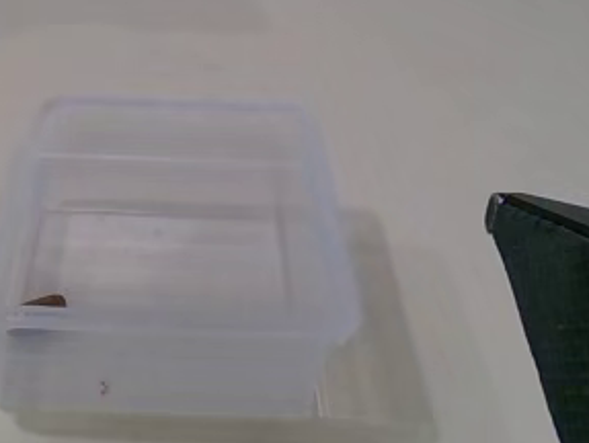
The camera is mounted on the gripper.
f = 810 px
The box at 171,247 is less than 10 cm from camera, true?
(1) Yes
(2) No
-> 2
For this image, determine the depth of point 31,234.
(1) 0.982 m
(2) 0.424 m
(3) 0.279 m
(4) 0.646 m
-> 3
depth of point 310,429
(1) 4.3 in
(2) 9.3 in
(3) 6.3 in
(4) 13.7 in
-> 2
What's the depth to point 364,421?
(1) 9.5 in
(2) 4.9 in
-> 1
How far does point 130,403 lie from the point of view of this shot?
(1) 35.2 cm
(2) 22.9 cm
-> 2
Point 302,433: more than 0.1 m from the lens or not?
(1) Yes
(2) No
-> 1
